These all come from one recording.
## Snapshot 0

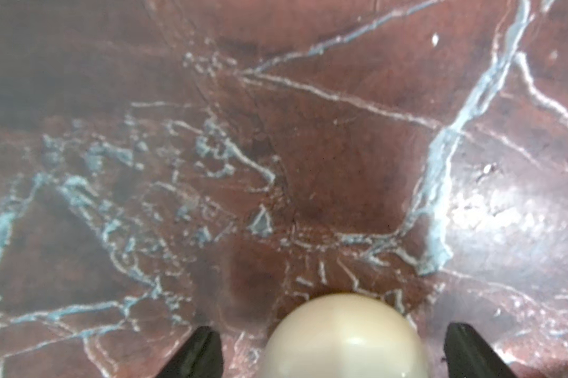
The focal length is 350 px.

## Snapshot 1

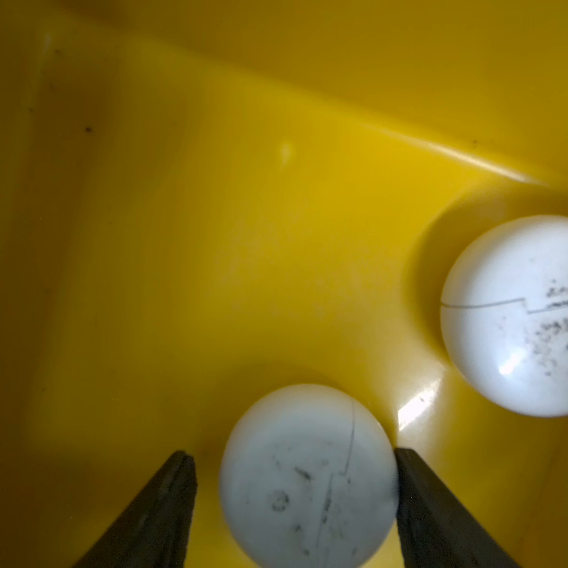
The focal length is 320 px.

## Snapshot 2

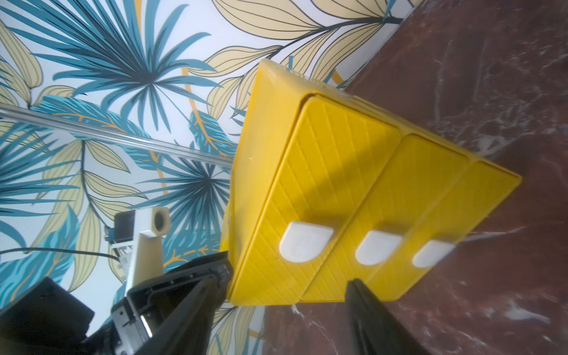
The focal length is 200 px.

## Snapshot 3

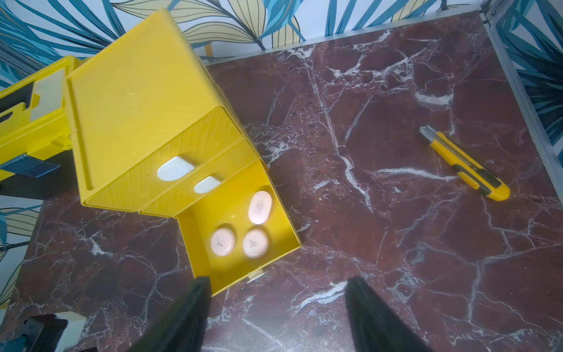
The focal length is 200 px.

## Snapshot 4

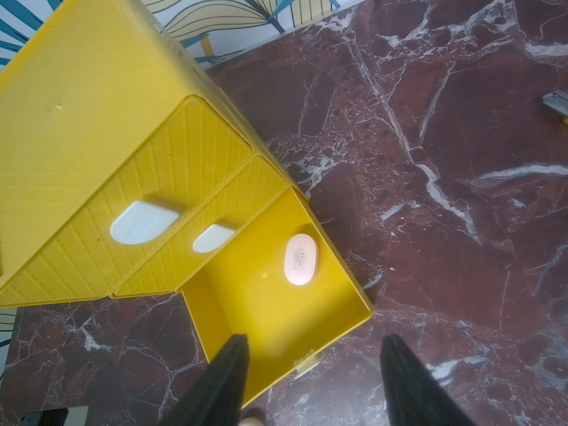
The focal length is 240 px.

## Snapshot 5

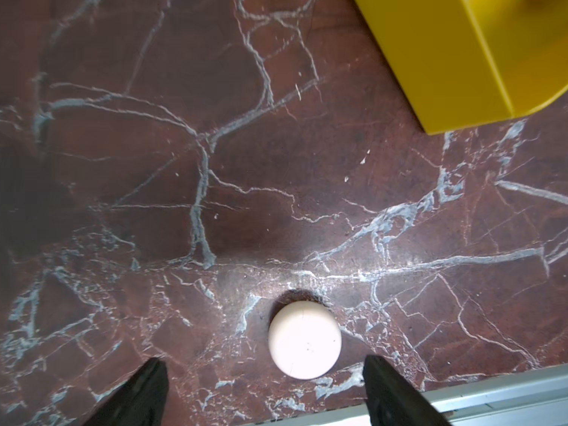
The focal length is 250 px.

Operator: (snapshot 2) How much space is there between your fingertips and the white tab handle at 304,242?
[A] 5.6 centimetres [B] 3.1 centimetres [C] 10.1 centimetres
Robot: A
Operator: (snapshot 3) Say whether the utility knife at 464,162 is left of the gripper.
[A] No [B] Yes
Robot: A
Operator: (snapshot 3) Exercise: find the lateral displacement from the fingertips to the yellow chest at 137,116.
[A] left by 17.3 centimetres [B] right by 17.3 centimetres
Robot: A
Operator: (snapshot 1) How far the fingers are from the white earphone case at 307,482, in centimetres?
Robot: 1.8 centimetres
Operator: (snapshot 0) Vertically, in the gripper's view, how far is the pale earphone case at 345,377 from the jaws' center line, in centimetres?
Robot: down by 0.3 centimetres
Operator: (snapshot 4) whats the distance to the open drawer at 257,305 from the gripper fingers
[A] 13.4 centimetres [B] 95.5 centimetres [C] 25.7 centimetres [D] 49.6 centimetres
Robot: C
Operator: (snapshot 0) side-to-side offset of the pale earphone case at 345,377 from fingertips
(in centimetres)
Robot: right by 0.3 centimetres
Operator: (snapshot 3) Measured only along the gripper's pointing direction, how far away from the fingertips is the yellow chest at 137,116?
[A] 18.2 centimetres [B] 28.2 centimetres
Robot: A
